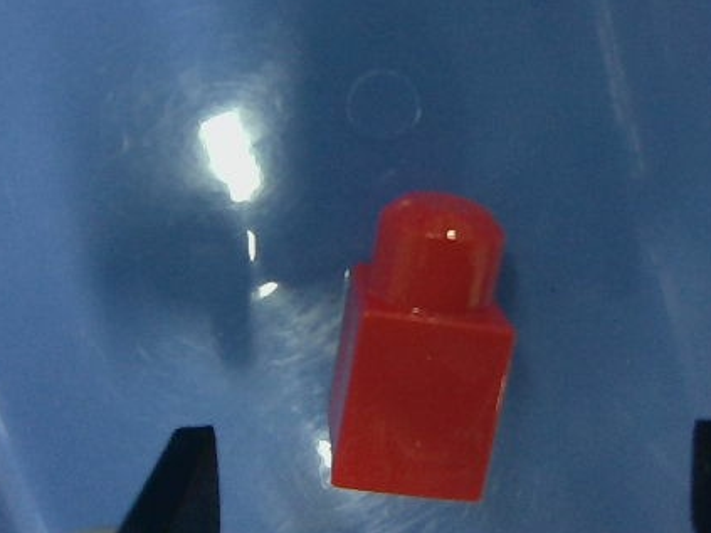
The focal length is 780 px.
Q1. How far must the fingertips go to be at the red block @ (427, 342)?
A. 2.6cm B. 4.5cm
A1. A

